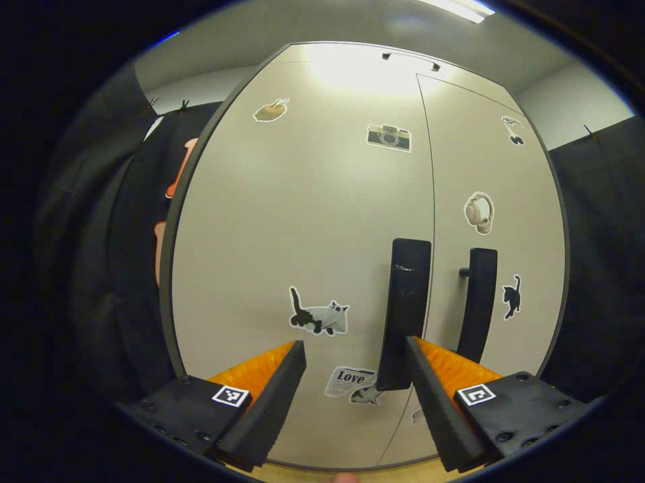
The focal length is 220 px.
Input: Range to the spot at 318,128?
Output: Approx. 227 mm.
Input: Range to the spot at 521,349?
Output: Approx. 170 mm.
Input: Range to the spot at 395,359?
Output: Approx. 136 mm.
